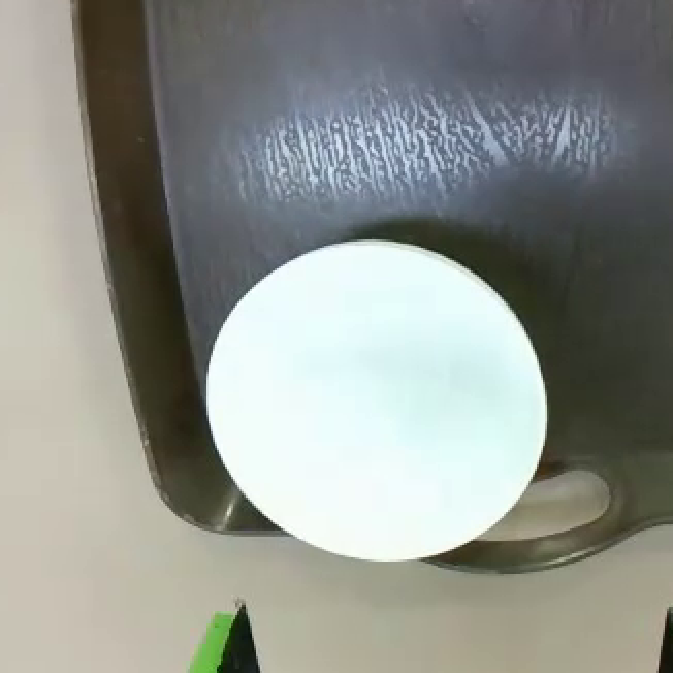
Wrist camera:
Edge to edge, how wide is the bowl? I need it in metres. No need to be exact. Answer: 0.11 meters.
